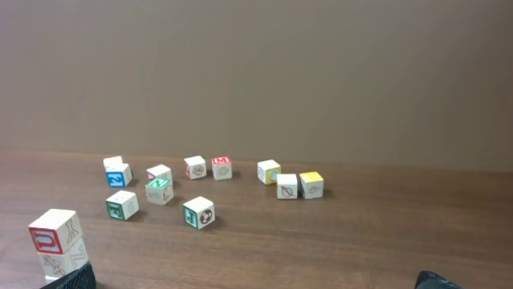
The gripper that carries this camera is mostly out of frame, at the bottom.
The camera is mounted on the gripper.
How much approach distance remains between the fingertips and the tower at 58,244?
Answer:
17.2 cm
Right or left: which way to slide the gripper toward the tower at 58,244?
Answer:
left
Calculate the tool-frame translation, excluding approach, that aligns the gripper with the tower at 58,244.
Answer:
18.3 cm left / 12.2 cm down
